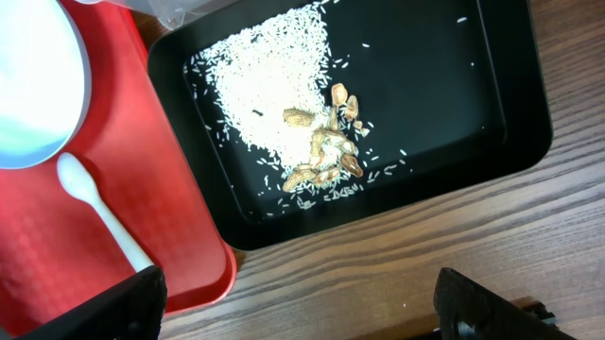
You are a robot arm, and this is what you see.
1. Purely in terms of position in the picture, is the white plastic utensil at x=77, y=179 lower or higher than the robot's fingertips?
The white plastic utensil at x=77, y=179 is higher in the picture.
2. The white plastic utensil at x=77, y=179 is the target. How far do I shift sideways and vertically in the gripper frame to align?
The gripper should go 22.0 cm to the left and 6.2 cm down.
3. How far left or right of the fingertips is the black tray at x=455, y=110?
Should be 12.9 cm to the right.
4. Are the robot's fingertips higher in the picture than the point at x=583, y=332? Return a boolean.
True.
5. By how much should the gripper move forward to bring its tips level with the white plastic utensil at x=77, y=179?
Close to 19.3 cm.
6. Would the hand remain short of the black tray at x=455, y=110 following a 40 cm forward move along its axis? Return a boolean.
False
